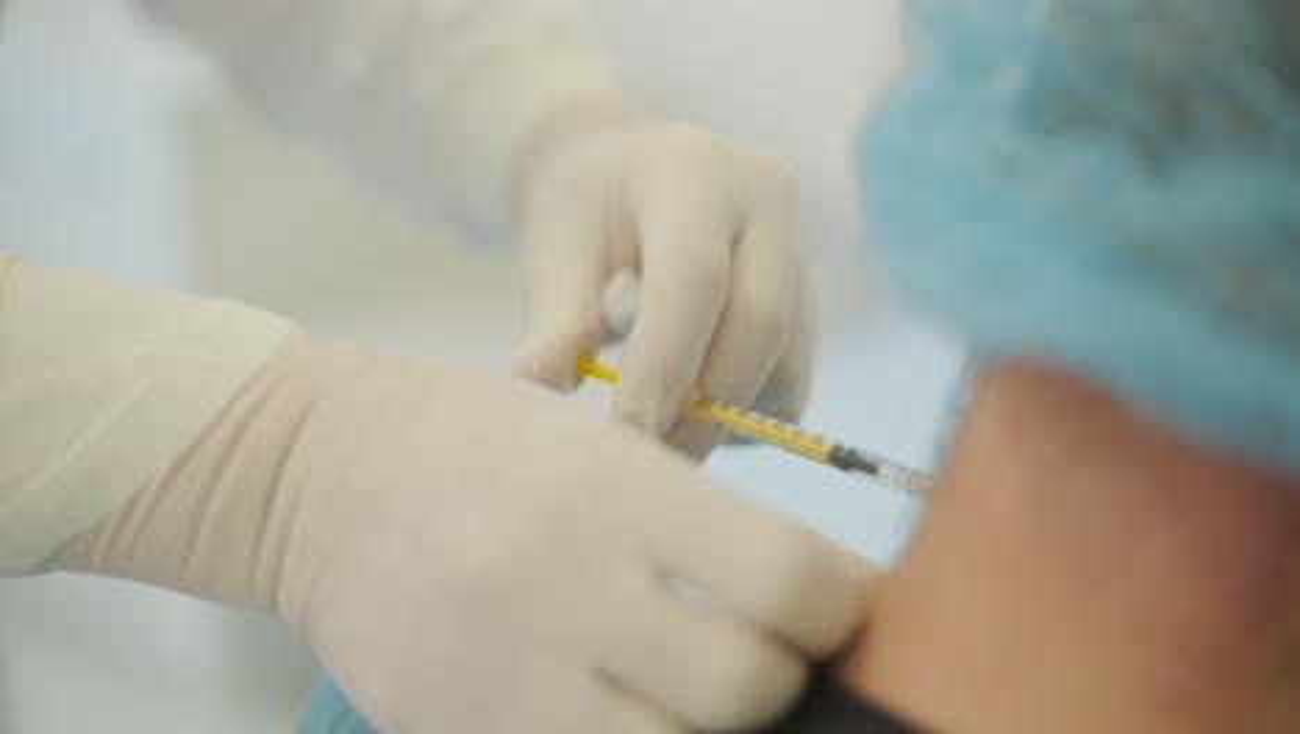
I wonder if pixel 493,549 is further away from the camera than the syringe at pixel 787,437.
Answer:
no
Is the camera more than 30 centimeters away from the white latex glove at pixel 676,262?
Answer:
yes
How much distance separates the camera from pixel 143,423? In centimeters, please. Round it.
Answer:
Looks like 56 centimeters.
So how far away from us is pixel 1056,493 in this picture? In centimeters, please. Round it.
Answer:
45 centimeters from the camera.
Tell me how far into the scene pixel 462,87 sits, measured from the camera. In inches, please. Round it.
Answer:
Close to 31 inches.
